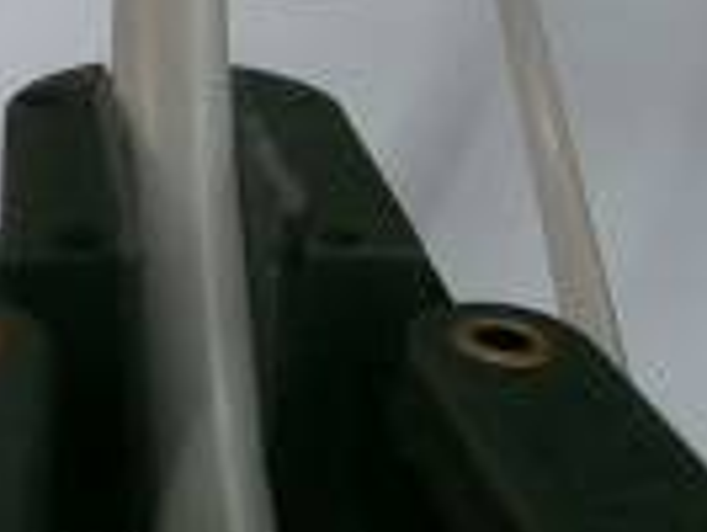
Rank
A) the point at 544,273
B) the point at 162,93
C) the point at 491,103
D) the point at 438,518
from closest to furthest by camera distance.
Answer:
the point at 438,518 → the point at 162,93 → the point at 544,273 → the point at 491,103

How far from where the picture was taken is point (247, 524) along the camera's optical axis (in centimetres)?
8.4

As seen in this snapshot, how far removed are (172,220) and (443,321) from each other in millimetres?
24

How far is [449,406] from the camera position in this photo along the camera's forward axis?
0.253 feet

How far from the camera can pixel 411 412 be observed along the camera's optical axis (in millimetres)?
83

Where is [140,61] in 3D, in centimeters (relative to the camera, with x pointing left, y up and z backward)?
(1.9, 1.9, -10.4)

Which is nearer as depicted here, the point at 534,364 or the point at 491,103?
the point at 534,364

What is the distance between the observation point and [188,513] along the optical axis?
0.273 ft

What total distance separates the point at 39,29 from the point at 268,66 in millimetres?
96

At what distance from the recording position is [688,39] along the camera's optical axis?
0.496m

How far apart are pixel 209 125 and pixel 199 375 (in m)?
0.024

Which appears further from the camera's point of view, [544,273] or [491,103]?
[491,103]

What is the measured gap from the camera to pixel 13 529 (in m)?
0.061

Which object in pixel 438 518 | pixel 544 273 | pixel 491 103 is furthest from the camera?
pixel 491 103

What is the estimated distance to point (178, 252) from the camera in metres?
0.094

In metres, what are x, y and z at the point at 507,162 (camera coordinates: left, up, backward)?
(-0.053, 0.038, -0.443)

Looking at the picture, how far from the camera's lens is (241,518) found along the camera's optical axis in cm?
8.4

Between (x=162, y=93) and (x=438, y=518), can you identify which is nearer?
(x=438, y=518)

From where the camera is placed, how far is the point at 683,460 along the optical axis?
7.4 cm

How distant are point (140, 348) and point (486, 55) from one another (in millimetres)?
404

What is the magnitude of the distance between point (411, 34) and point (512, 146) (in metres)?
0.070

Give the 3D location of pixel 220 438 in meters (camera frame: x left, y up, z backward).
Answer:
(0.010, -0.013, -0.086)
